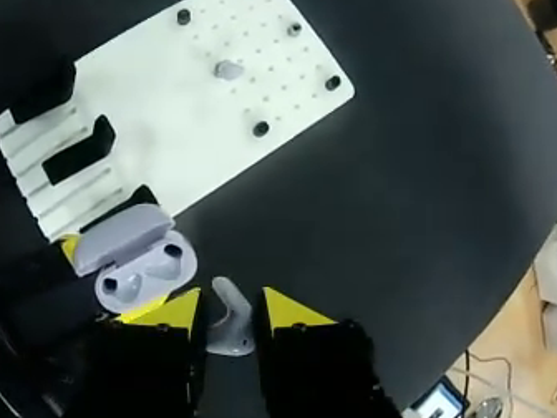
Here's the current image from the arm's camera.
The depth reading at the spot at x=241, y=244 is 29 cm.
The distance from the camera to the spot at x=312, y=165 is 30 cm.
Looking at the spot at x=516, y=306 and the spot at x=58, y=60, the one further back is the spot at x=516, y=306.
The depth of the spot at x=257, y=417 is 29 cm.
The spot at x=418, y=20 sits 33 cm from the camera.
